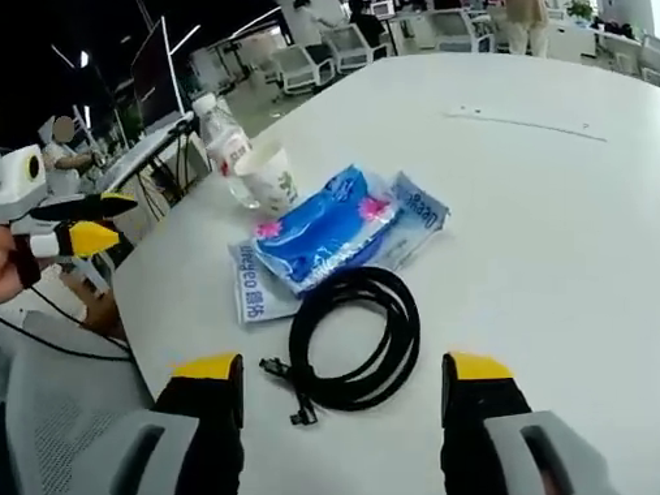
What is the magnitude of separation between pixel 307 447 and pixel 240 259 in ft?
0.627

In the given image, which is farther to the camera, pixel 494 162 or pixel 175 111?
pixel 175 111

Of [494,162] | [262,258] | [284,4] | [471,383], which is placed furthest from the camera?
[284,4]

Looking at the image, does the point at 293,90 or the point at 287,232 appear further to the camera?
the point at 293,90

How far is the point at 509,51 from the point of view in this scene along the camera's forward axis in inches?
62.33

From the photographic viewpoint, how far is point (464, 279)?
0.202 m

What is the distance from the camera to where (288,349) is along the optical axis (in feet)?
0.702

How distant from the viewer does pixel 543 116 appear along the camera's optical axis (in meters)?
0.312

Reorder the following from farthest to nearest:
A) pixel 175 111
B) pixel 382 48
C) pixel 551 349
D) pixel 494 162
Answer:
pixel 382 48 > pixel 175 111 > pixel 494 162 > pixel 551 349

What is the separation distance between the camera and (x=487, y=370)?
0.232 ft

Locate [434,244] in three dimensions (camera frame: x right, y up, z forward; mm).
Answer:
(93, 2, 236)

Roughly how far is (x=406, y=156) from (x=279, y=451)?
35.8 cm

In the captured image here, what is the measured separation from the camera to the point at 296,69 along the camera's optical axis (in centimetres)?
269.5

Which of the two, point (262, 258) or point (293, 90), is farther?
point (293, 90)

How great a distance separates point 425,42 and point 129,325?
18.968ft

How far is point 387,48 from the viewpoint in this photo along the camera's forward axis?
2.361 meters

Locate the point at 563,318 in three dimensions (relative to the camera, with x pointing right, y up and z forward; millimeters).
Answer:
(169, -55, 143)

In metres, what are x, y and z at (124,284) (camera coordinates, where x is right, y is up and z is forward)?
(-0.368, -0.072, 0.390)

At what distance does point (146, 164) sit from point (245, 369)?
1.473ft

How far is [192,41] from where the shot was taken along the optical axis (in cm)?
377.9

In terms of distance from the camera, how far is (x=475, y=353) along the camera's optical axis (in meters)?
0.160

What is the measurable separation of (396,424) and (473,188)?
9.46 inches

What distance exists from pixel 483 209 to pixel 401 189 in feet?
0.287
